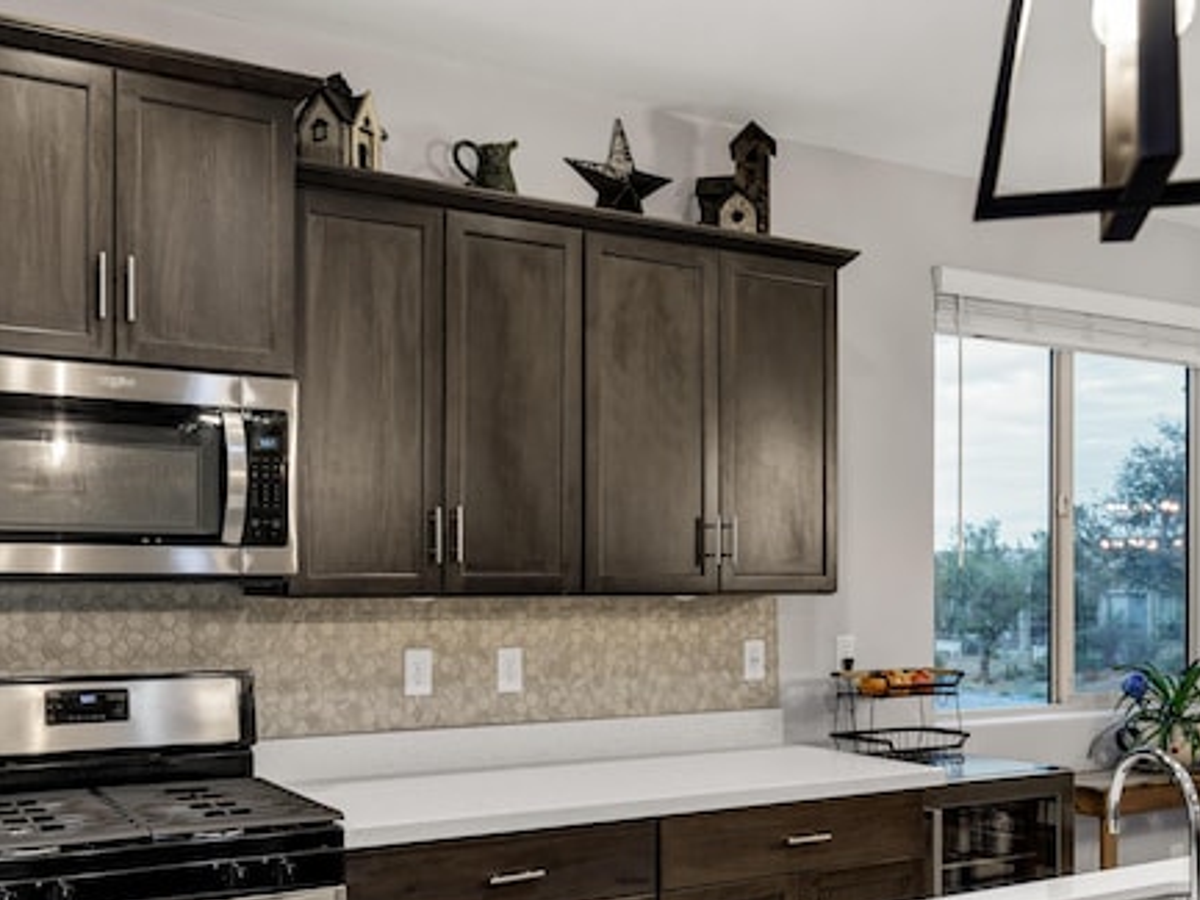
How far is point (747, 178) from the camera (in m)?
3.816
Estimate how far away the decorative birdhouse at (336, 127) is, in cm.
312.9
